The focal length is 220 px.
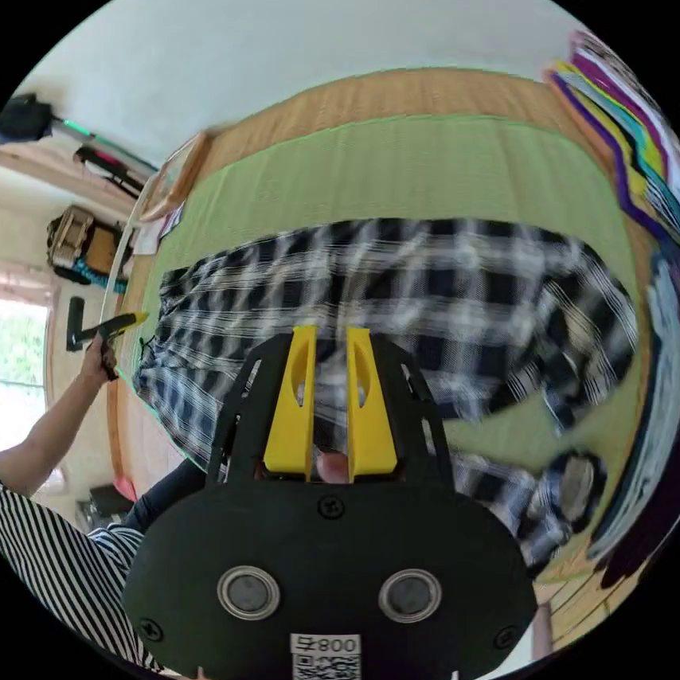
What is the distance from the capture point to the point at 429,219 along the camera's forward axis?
224 mm

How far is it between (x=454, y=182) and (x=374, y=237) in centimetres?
12.8

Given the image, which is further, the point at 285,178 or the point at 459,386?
the point at 285,178

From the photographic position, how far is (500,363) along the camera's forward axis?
7.10 inches

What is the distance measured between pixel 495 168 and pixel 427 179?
96mm

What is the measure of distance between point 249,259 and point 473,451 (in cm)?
39.2

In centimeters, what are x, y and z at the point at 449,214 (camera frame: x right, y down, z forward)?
(12.7, -14.3, 21.6)

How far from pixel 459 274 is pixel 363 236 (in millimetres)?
122

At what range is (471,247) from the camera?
203 mm

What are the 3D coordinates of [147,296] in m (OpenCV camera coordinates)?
(-0.572, -0.127, 0.509)

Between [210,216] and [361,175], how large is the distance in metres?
0.35

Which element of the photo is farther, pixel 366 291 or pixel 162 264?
pixel 162 264

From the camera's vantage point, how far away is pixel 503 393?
176 millimetres

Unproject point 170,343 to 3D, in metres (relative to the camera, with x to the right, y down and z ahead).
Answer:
(-0.363, 0.009, 0.396)

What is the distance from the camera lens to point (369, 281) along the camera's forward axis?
0.807 feet

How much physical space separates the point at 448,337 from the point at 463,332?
0.052 ft

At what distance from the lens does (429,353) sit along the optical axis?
0.21m

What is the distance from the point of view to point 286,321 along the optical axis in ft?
0.93

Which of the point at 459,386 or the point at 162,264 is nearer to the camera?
the point at 459,386

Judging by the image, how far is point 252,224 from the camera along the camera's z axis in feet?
1.11

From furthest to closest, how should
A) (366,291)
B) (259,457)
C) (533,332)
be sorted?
(366,291)
(533,332)
(259,457)

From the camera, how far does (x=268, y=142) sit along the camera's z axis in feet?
1.19

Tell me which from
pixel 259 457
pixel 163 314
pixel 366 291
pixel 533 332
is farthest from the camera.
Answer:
pixel 163 314
